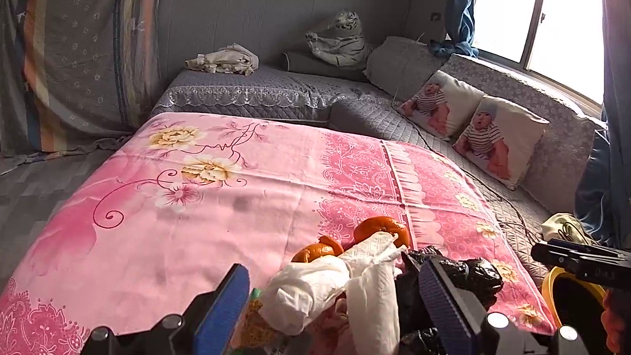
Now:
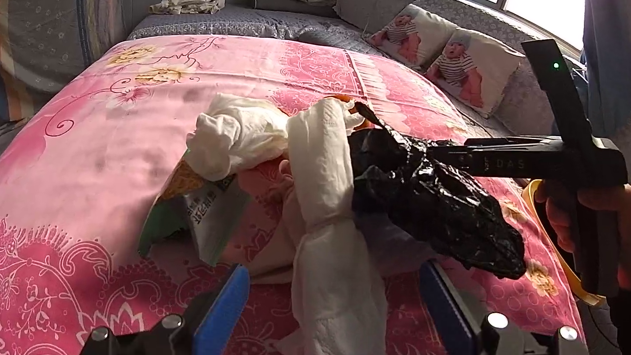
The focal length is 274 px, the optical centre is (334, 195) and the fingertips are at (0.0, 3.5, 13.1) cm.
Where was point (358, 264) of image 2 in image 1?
out of view
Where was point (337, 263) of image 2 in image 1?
out of view
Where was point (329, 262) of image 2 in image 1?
out of view
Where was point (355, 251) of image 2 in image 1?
out of view
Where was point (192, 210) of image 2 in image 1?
out of view
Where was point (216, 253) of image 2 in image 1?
out of view
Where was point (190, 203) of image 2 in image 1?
[269, 354]
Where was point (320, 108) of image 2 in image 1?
[376, 275]
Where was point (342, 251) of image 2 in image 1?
out of view
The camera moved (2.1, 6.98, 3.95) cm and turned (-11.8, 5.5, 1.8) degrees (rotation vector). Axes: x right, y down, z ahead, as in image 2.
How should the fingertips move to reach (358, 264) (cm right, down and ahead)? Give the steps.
Match in image 1: out of view, so can't triangulate
Depth ≈ 12.6 cm
Right of the camera = (x - centre x) · depth / focal length = (358 - 334) · 12.6 / 274 = 1.1 cm
Down from the camera = (y - centre y) · depth / focal length = (264 - 195) · 12.6 / 274 = 3.2 cm
Offset = (right, down, depth) - fingertips = (1.1, 3.2, 12.6) - (0.0, 3.5, 13.1) = (1.1, -0.3, -0.5) cm
If I closed now, would that point be between the fingertips? yes
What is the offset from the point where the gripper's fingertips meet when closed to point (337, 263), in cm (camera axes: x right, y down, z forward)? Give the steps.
Match in image 1: out of view, so can't triangulate
Depth ≈ 12.2 cm
Right of the camera = (x - centre x) · depth / focal length = (337 - 334) · 12.2 / 274 = 0.1 cm
Down from the camera = (y - centre y) · depth / focal length = (263 - 195) · 12.2 / 274 = 3.0 cm
Offset = (right, down, depth) - fingertips = (0.1, 3.0, 12.2) - (0.0, 3.5, 13.1) = (0.1, -0.5, -0.9) cm
If I closed now, would that point be between the fingertips? yes
